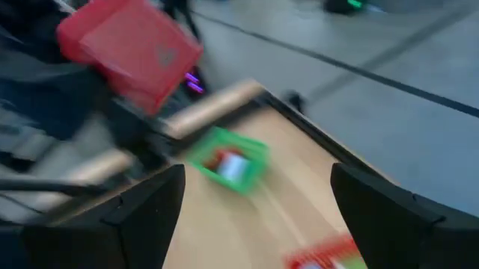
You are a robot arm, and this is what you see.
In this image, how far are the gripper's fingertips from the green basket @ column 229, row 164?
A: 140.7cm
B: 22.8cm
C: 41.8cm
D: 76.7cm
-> C
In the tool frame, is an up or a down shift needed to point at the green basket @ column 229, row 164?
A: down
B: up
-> A
